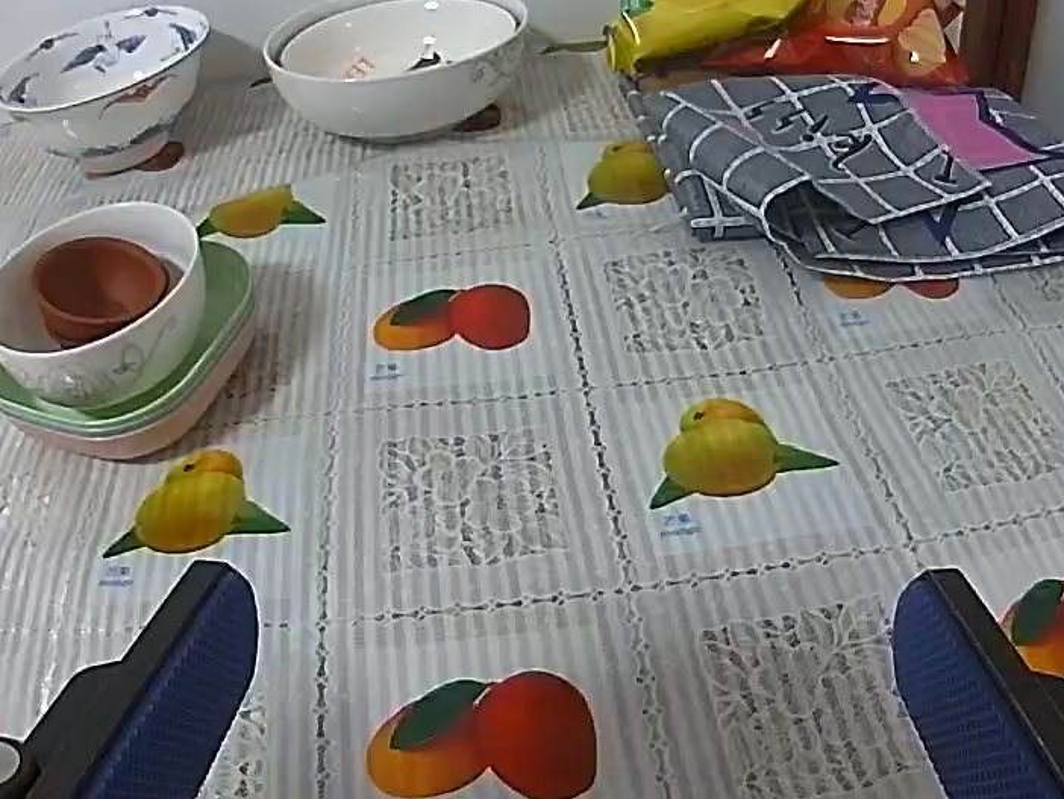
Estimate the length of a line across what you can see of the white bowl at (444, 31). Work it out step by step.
True size: about 17.3 cm
Edges: (274, 82), (525, 40)
Apparent size = sqrt((525 - 274)^2 + (82 - 40)^2) = 254 px
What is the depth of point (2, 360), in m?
0.390
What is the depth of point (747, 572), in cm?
36.7
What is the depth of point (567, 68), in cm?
73.3
